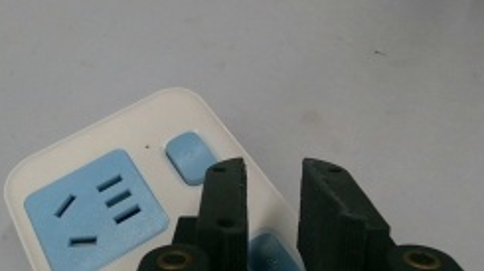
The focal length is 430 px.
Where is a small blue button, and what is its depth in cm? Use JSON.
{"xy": [188, 153], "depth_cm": 13.0}
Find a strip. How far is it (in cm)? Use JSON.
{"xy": [91, 212], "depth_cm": 12.5}
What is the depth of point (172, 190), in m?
0.126
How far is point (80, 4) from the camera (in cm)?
21.1
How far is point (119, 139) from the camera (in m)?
0.137
